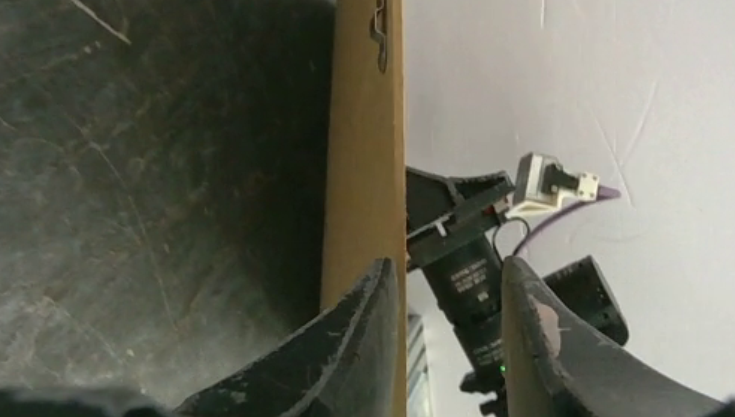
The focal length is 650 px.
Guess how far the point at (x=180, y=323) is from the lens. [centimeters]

38.2 centimeters.

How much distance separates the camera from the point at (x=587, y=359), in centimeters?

8.3 centimeters.

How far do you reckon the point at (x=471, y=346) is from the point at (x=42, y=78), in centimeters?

32.4 centimeters.

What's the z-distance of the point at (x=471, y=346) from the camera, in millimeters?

478 millimeters.

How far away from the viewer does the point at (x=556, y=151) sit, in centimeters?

66.1 centimeters.

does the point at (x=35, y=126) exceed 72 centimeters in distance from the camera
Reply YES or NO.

NO.

